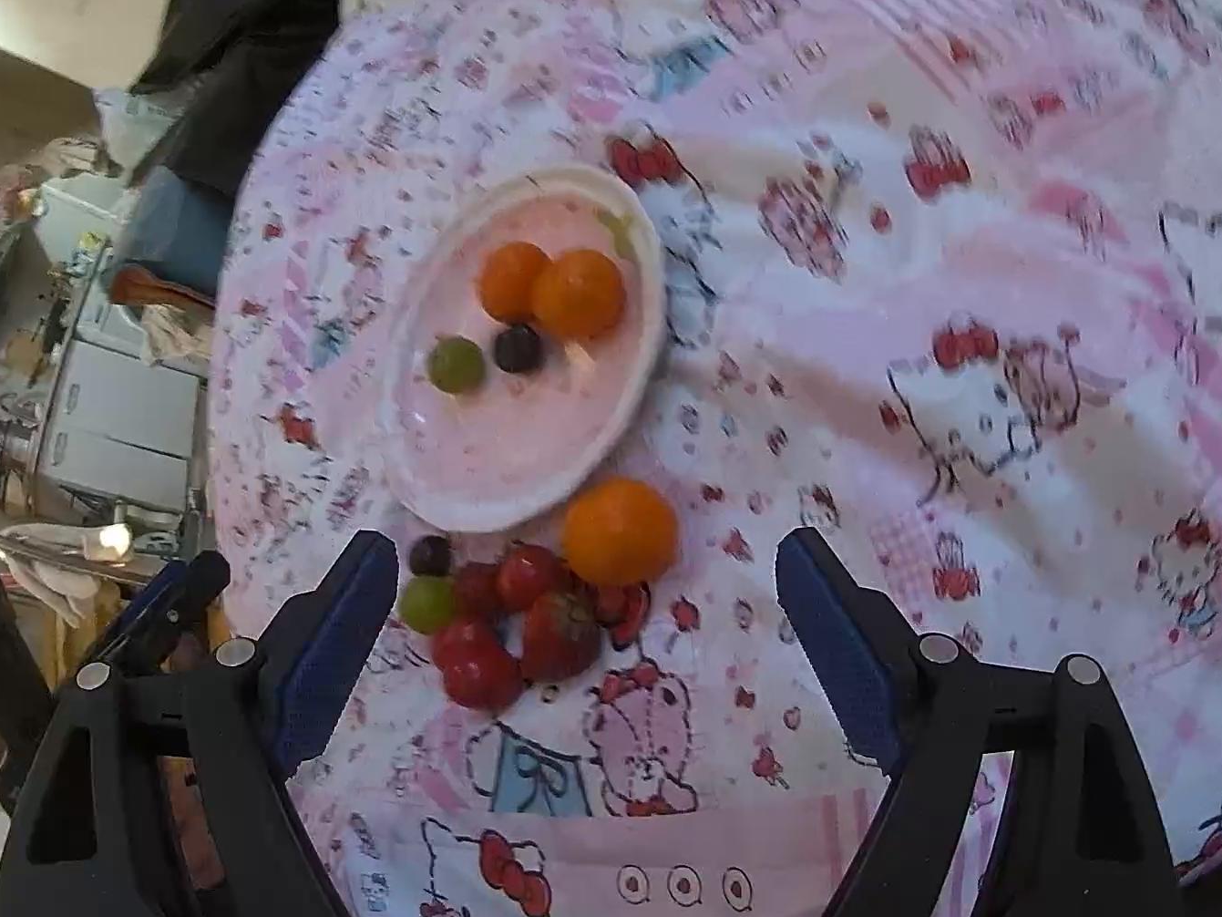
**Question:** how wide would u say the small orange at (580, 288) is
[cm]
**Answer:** About 4.3 cm

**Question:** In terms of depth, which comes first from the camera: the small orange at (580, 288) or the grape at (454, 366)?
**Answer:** The small orange

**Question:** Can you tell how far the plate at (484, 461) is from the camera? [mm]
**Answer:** About 290 mm

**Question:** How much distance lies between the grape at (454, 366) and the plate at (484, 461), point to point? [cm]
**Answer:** About 5.3 cm

